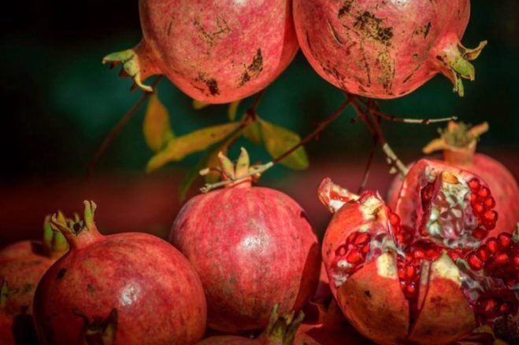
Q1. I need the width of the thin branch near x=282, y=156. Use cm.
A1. My estimate is 0.3 centimetres.

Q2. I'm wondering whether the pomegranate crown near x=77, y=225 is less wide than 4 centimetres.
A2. Yes

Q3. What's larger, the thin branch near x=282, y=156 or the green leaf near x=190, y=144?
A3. The thin branch, in real size.

